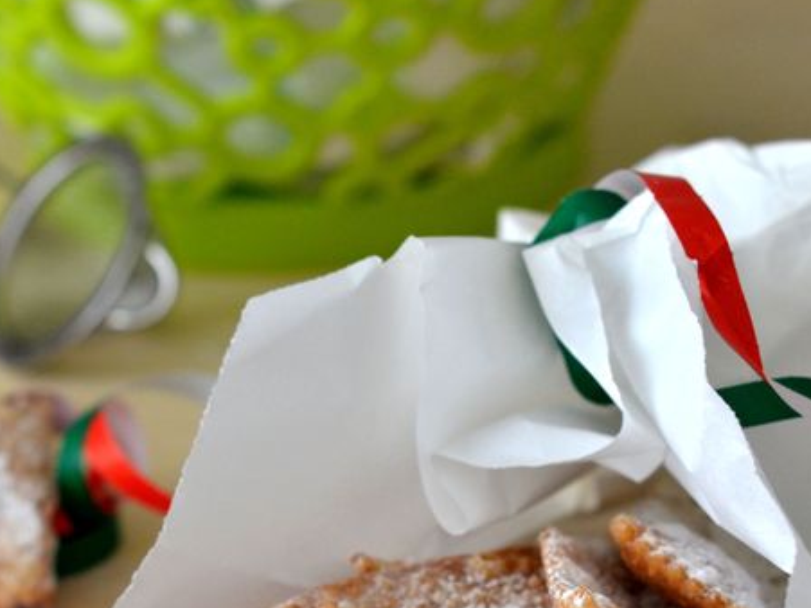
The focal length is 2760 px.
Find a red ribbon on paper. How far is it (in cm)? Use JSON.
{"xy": [709, 263], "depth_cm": 57.6}
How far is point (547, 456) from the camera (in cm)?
59.5
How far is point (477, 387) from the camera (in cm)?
59.8
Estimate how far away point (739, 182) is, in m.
0.621
